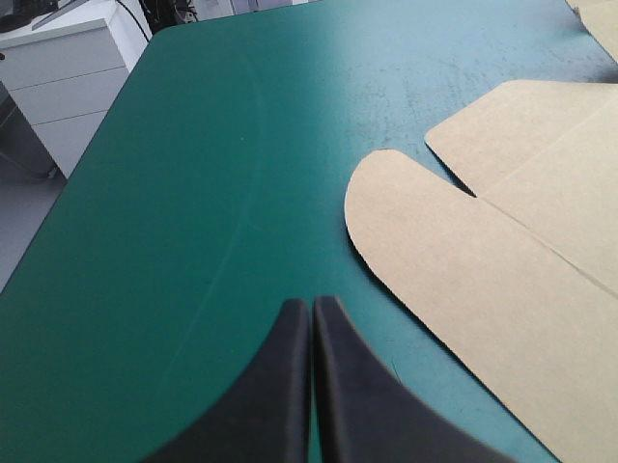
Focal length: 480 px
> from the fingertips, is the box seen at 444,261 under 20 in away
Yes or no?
Yes
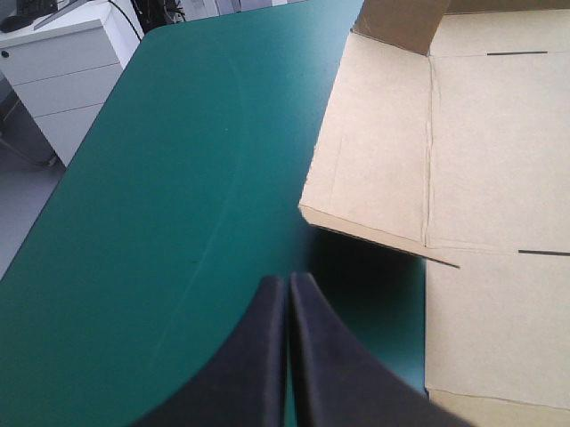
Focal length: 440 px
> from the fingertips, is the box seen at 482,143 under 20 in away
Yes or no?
Yes
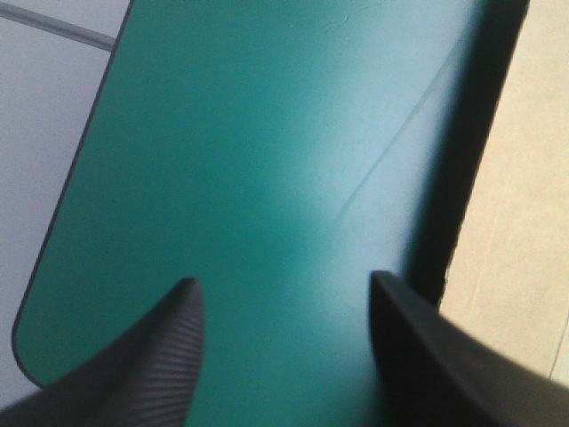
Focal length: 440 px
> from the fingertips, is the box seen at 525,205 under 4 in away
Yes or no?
No
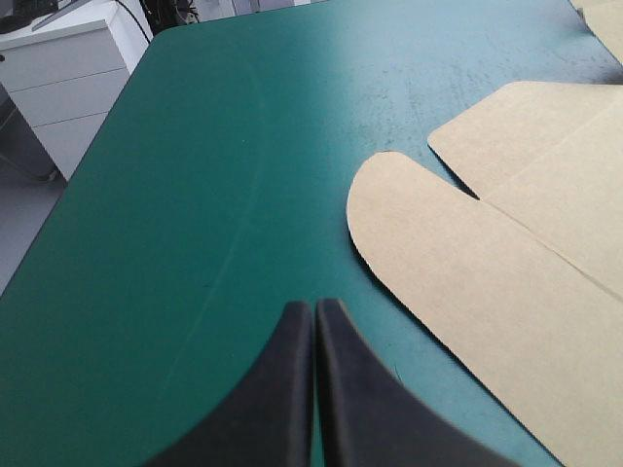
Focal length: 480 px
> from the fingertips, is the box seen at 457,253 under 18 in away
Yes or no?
Yes
